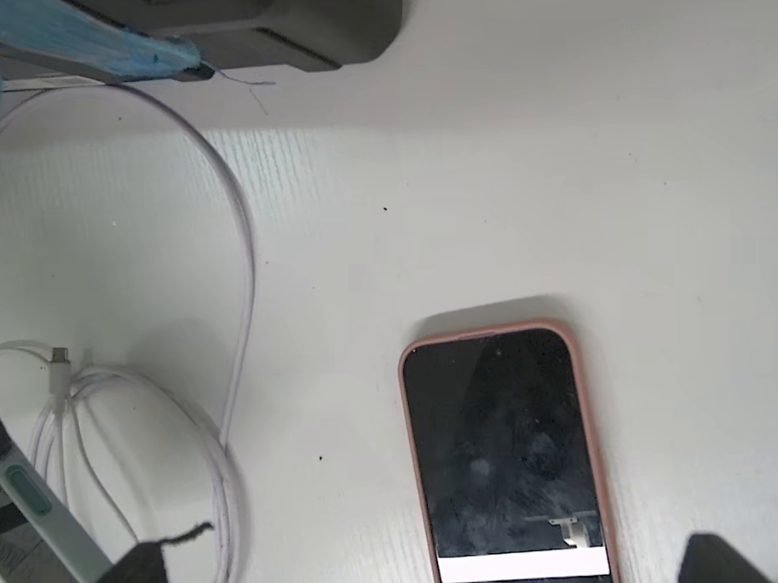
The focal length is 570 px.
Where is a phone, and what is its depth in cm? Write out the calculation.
Pixel: (500, 425)
Endpoints: (432, 556), (610, 524)
Size in pixels = sqrt((610 - 432)**2 + (556 - 524)**2) = 181 px
Physical size ~ 7.3 cm
Distance from the camera = focal length * physical size / size in pixels = 570 * 7.3 / 181 = 23.0 cm
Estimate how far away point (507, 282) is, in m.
0.234
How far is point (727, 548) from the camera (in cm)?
8.8
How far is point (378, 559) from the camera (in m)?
0.257
